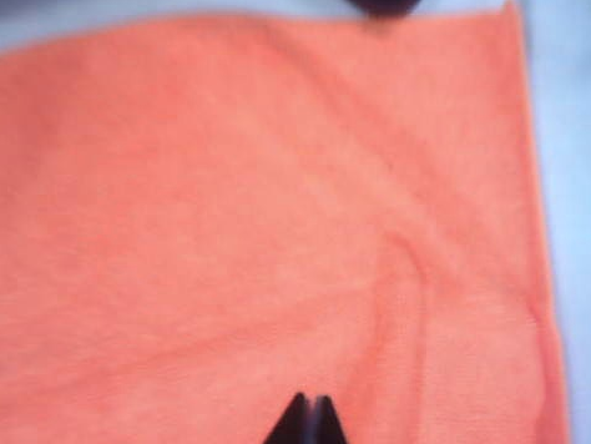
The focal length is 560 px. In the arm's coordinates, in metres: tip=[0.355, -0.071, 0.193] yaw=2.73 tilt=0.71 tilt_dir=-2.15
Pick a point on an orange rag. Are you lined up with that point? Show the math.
Orange rag: pixel (225, 215)
Where the gripper would land if it went straight down: (293, 330)
Gap right in the picture ≈ -0.033 m
Gap up in the picture ≈ 0.050 m
Picture right, in the arm's axes = (cos(yaw), sin(yaw)) = (cos(2.73), sin(2.73)) = (-0.916, 0.400)
Picture up, in the arm's axes = (-sin(yaw), cos(yaw)) = (-0.400, -0.916)
Move = gap right × picture right + gap up × picture up = -0.033 × (-0.916, 0.400) + 0.050 × (-0.400, -0.916) = (0.010, -0.059) m
New position = tip + move = (0.355, -0.071) + (0.010, -0.059) = (0.365, -0.130) m
Distance to move = √(0.010² + (-0.059)²) = 0.060 m
Lined up (within 0.02 m)? 0.060 ≥ 0.02, so no
